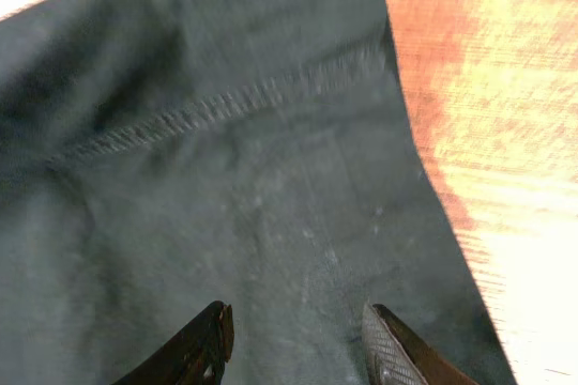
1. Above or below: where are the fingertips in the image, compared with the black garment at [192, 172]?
below
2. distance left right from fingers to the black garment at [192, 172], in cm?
left by 5.1
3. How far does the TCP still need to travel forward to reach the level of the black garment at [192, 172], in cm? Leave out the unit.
8.2
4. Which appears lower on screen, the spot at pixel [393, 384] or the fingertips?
the spot at pixel [393, 384]
